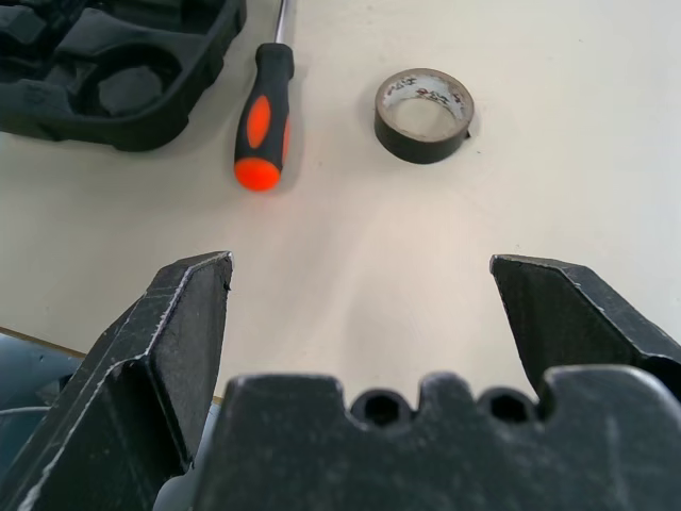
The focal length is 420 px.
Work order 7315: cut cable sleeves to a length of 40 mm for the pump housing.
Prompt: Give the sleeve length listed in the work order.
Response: 40 mm

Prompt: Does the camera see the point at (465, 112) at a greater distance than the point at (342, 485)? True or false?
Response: True

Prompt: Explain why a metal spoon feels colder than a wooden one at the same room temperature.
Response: Metal conducts heat away from your hand faster than wood does.

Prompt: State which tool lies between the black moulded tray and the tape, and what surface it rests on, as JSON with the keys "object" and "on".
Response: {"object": "screwdriver", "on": "table"}

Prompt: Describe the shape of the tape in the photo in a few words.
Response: A round ring, hollow in the middle

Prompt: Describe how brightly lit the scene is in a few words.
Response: Brightly and fairly evenly lit

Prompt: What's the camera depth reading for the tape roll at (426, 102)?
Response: 24.1 cm

